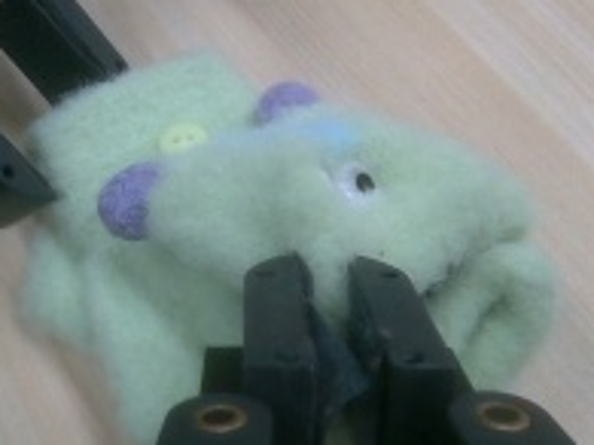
Taking depth into account, the point at <281, 370> and the point at <504, 68> are seventeen centimetres apart.
Taking depth into account, the point at <56, 257> and the point at <446, 35> are fourteen centimetres apart.
Taking depth into account, the point at <543, 35> and the point at <431, 89> are five centimetres apart.
From the lens, the point at <56, 257> is about fifteen centimetres away.
Looking through the camera, the point at <446, 35> is about twenty-two centimetres away.
Of the point at <345, 348> and the point at <431, 89>, the shallower in depth is the point at <345, 348>.
